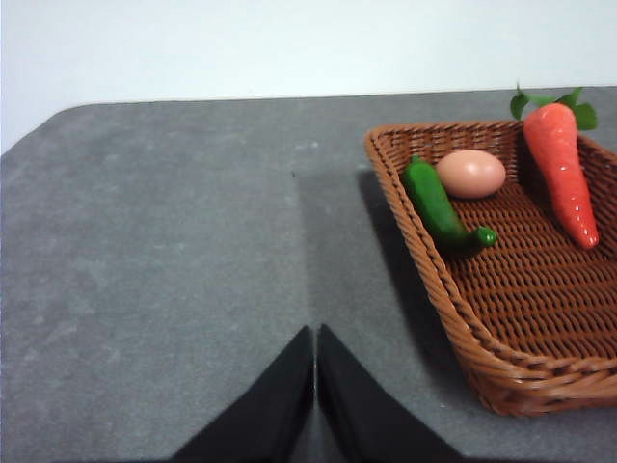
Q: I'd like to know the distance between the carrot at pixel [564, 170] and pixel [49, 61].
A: 0.694 m
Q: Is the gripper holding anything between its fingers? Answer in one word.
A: No
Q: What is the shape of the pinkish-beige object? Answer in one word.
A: Oval
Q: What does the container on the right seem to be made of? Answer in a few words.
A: Woven wicker or rattan
